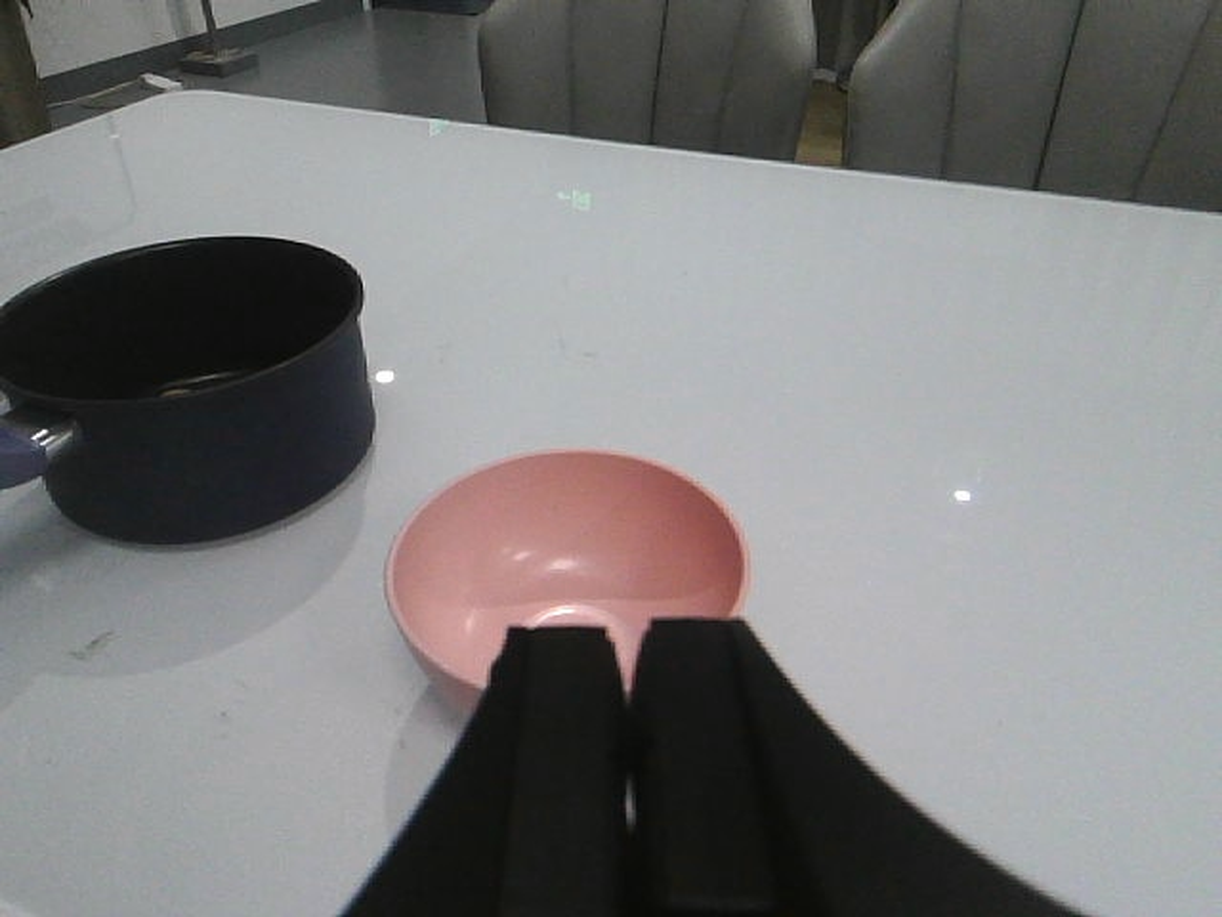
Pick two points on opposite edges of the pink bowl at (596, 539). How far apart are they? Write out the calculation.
Physical size ~ 13.4 cm
Edges: (387, 598), (744, 543)
Size in the image = sqrt((744 - 387)**2 + (598 - 543)**2) = 361 px
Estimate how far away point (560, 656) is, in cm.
10.6
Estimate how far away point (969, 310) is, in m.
0.63
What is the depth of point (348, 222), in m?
0.77
